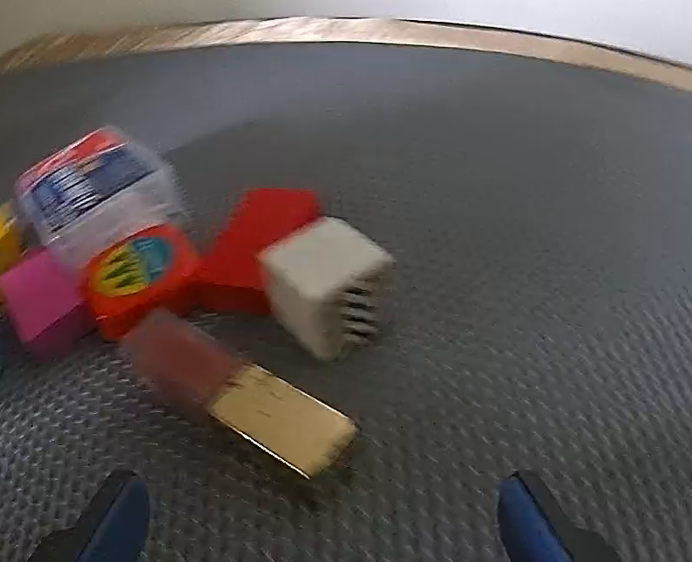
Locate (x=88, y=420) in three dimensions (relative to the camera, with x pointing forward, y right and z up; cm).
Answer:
(16.7, -9.0, -4.7)

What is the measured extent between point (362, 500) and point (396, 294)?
0.257 ft

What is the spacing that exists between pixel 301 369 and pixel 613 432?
0.335 feet

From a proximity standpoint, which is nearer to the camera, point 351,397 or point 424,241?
point 351,397

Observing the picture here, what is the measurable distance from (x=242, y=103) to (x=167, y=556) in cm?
27.2

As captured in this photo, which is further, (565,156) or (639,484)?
(565,156)

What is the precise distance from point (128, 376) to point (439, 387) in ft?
0.358

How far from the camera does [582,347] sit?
165 mm

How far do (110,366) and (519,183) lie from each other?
0.615ft

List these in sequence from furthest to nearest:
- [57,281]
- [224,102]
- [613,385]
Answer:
[224,102]
[57,281]
[613,385]

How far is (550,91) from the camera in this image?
294mm

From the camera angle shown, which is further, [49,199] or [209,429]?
[49,199]

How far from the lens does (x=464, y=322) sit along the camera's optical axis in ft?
0.586

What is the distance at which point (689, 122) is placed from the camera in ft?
0.860

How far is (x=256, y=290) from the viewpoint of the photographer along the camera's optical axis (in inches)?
7.39

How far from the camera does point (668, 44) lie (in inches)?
13.60

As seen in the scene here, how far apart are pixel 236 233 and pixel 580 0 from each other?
343mm

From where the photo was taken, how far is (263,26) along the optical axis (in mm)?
445

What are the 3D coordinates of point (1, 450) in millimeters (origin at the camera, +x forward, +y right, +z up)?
(161, -127, -60)

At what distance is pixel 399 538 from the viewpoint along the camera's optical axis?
0.424 ft

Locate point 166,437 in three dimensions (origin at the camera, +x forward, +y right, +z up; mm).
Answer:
(160, -58, -50)

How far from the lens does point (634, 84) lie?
298 mm

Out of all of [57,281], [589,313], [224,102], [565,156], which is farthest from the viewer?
[224,102]
